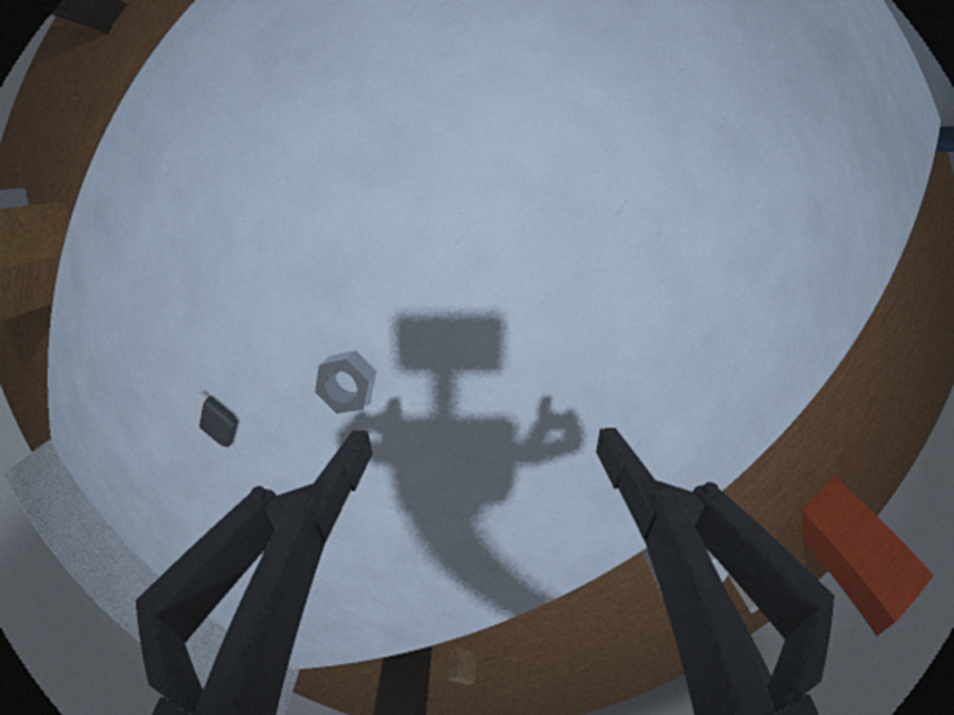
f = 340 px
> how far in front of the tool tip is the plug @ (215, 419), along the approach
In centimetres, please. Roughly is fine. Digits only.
7
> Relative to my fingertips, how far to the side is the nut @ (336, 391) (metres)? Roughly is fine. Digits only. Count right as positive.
-0.09
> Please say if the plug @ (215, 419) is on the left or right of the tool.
left
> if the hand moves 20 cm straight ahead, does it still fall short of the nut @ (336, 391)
nope
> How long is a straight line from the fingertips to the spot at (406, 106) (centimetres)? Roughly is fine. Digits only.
18
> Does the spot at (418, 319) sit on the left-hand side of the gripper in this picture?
yep
